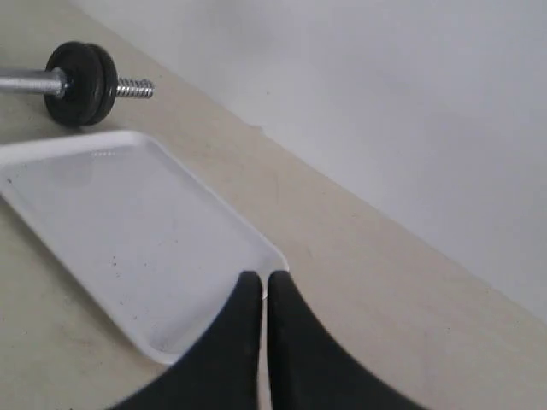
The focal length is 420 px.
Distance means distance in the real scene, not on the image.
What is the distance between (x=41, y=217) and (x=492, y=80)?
1.785ft

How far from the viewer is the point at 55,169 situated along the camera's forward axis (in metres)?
0.401

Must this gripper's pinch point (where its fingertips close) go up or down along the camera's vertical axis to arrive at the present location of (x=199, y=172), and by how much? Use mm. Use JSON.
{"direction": "up", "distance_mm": 51}

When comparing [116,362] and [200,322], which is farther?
[200,322]

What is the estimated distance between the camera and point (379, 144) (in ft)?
2.097

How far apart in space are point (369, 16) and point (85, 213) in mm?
451

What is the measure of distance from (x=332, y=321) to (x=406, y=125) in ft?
1.072

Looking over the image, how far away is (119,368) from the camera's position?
28.0 centimetres

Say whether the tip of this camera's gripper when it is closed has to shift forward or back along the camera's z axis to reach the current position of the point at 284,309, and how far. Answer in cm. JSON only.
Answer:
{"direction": "back", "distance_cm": 2.8}

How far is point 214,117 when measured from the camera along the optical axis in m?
0.668

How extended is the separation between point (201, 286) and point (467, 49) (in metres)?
0.454

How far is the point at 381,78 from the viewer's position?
0.607 m

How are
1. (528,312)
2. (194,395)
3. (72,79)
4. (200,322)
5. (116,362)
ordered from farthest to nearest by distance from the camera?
(528,312)
(72,79)
(200,322)
(116,362)
(194,395)

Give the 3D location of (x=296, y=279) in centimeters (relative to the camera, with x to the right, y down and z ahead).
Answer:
(2.5, 9.6, 44.0)

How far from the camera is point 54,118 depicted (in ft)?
1.516

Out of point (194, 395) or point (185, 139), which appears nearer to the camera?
point (194, 395)

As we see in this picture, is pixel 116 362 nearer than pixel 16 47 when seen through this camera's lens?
Yes

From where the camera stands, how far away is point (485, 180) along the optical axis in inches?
23.46

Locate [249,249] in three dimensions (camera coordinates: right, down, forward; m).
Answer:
(-0.024, 0.065, 0.440)

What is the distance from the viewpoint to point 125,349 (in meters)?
0.292

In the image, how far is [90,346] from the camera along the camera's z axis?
28.3cm

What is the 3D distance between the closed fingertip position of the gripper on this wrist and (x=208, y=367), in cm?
5.1

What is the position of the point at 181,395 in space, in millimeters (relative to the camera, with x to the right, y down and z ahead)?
(-13, 30, 61)

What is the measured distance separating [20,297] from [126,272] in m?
0.076

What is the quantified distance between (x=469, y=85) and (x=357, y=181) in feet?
0.681

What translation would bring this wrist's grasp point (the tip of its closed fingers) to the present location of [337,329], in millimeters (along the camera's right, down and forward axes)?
(63, 106, 291)

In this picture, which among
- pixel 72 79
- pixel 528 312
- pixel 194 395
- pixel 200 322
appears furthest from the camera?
pixel 528 312
